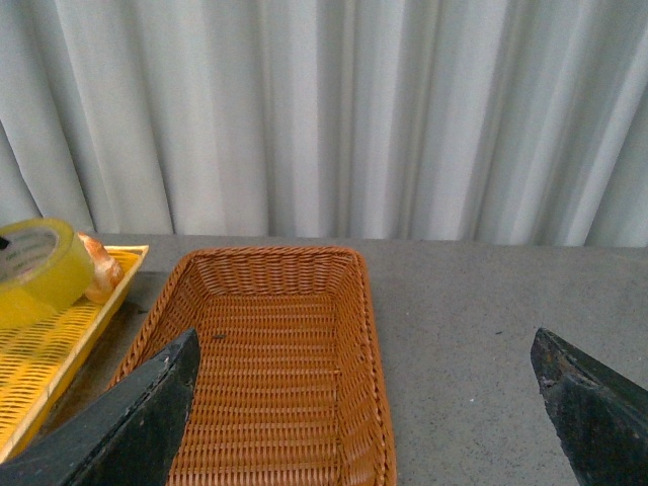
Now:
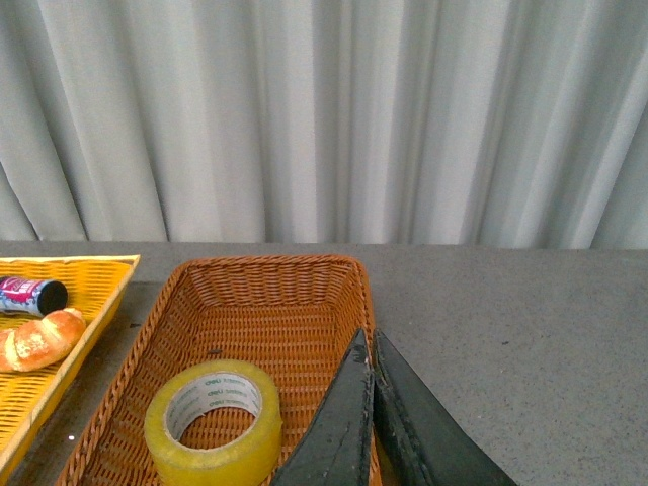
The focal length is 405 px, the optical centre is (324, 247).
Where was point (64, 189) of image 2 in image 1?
[74, 183]
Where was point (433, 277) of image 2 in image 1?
[431, 271]
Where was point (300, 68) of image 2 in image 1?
[304, 67]
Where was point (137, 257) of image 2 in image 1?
[145, 247]
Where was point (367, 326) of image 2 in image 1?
[365, 313]
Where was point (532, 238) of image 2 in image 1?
[528, 235]
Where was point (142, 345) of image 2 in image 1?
[150, 328]
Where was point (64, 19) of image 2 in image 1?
[79, 19]
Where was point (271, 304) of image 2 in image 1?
[274, 293]
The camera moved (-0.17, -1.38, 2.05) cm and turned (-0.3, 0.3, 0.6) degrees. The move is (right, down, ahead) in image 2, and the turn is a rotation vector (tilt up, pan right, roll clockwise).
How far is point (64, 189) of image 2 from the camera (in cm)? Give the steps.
In image 1: (74, 183)
Lens distortion: small
Without the rotation = (74, 183) rotated by (0.3, -0.3, -0.6) degrees = (70, 183)
Shift in x = 70 − 64 = 6 px, too small to triangulate
Depth by eye ≈ 67.1 cm
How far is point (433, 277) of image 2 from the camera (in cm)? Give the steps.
In image 1: (431, 271)
Lens distortion: small
Without the rotation = (431, 271) rotated by (0.3, -0.3, -0.6) degrees = (429, 268)
Shift in y = 268 − 277 = -9 px, too small to triangulate
Depth by eye ≈ 62.5 cm
